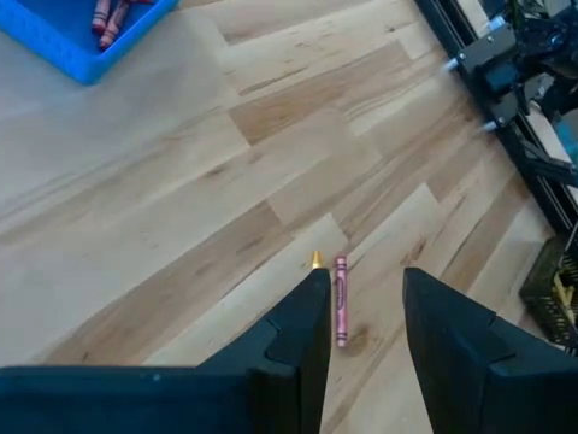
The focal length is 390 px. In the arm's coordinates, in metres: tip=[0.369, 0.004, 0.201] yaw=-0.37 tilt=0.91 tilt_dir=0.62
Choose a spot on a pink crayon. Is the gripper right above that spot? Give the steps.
Pink crayon: pixel (341, 269)
Spot straight below the gripper: (177, 337)
Gap right in the picture ≈ 0.137 m
Gap up in the picture ≈ 0.068 m
Picture right, in the arm's axes = (cos(yaw), sin(yaw)) = (cos(-0.37), sin(-0.37)) = (0.932, -0.362)
Picture up, in the arm's axes = (-sin(yaw), cos(yaw)) = (0.362, 0.932)
Move = gap right × picture right + gap up × picture up = 0.137 × (0.932, -0.362) + 0.068 × (0.362, 0.932) = (0.152, 0.014) m
Goal = tip + move = (0.369, 0.004) + (0.152, 0.014) = (0.521, 0.018) m
Distance to move = √(0.152² + 0.014²) = 0.153 m
Lined up (within 0.02 m)? 0.153 ≥ 0.02, so no
